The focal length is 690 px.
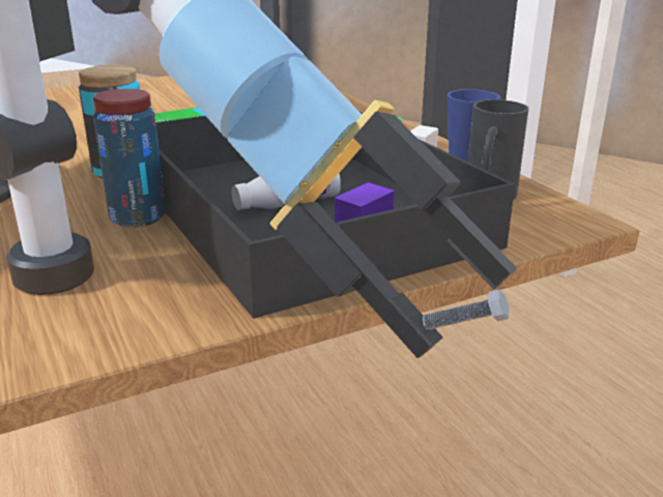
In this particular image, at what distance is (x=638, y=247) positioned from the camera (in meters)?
2.444

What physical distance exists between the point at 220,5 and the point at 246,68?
0.049m

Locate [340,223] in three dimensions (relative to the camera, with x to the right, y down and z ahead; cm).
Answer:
(0.8, -2.3, 63.7)

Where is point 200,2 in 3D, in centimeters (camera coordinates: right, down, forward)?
(-8.2, -15.4, 43.5)

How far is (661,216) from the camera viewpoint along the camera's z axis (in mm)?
2684

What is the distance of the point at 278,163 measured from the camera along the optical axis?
43.8cm

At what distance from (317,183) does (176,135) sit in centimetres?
55.2

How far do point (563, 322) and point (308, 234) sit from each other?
1732 millimetres

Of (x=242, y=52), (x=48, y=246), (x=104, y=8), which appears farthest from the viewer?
(x=48, y=246)

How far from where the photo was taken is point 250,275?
0.612 meters

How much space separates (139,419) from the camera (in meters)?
1.631

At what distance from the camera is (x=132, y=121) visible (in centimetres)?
74.7

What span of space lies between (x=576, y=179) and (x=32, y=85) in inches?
71.33

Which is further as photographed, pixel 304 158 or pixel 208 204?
pixel 208 204

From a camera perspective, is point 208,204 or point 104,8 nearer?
point 104,8

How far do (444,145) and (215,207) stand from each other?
51.4 centimetres

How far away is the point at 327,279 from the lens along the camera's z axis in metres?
0.433

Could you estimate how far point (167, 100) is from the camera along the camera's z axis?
131.0 centimetres

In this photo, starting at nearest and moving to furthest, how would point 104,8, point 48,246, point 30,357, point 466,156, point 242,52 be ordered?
1. point 242,52
2. point 104,8
3. point 30,357
4. point 48,246
5. point 466,156

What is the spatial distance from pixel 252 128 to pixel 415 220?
27.4 centimetres

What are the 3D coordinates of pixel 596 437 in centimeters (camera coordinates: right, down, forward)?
(60.3, 43.1, 158.2)

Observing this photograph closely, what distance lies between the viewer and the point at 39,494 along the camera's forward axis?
1.427 meters
